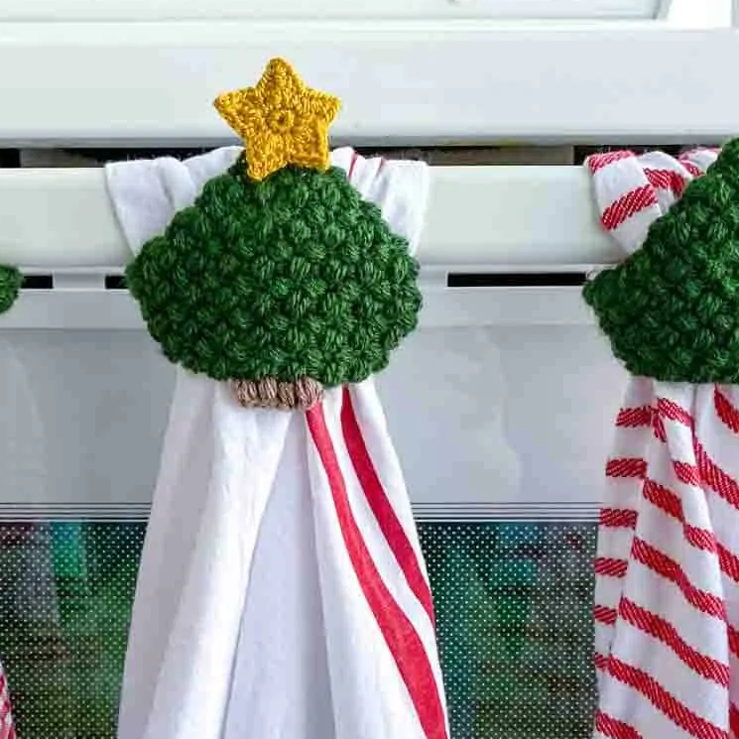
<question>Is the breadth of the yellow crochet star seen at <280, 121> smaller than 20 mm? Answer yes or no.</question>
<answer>No.</answer>
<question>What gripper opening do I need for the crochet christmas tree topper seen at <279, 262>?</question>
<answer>107 mm.</answer>
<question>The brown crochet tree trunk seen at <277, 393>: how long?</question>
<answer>34 mm.</answer>
